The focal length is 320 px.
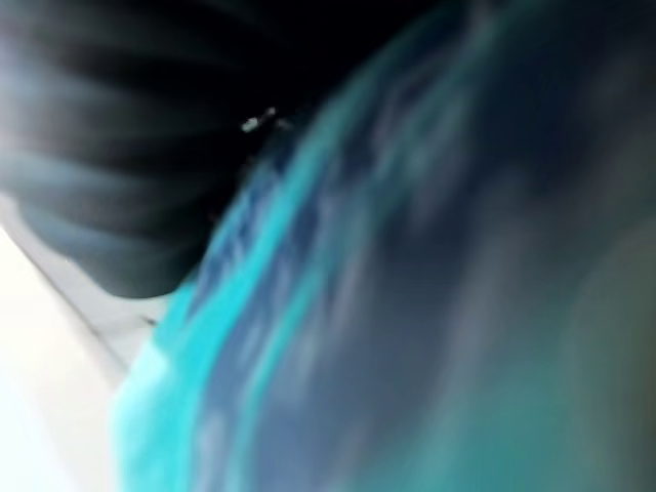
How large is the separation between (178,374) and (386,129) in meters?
0.086

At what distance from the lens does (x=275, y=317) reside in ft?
0.245

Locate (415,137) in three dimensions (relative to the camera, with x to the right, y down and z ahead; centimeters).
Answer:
(2.2, -2.6, 6.9)

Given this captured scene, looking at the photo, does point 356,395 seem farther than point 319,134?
No

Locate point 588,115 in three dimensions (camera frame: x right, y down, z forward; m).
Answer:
(0.058, -0.031, 0.068)

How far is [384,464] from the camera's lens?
57 mm

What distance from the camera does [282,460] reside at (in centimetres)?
7.6

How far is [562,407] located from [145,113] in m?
0.087

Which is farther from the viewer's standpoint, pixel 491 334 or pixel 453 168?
pixel 453 168

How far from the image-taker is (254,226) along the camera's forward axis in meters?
0.086

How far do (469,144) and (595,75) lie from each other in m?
0.025

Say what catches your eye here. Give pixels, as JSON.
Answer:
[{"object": "teal cloth", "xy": [338, 309]}]

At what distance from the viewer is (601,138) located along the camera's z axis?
0.215 feet

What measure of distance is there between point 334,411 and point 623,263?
0.058m

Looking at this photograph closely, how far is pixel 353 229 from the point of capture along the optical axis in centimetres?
6.9

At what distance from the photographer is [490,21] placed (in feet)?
0.214

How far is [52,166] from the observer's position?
0.213 ft
